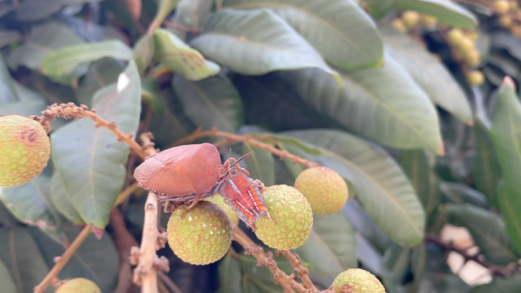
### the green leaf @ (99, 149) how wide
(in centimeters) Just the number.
2.1

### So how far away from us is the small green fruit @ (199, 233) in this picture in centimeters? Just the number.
9.0

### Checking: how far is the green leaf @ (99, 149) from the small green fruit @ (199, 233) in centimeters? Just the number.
4.8

